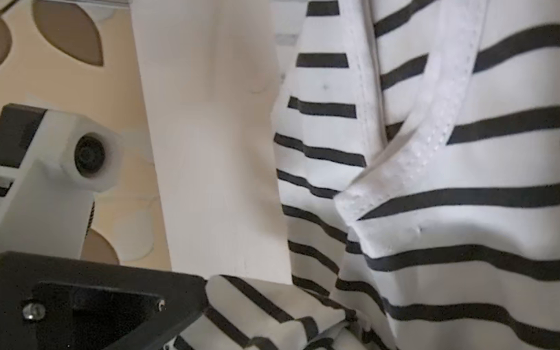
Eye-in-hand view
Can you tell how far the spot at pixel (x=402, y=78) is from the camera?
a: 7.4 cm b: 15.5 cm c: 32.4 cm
b
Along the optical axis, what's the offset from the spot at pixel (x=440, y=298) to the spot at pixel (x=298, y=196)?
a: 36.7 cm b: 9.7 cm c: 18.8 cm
b
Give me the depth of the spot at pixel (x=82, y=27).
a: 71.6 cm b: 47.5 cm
a
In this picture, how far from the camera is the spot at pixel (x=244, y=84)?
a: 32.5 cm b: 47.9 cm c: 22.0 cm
a
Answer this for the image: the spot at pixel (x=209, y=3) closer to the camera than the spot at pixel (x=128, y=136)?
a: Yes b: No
a
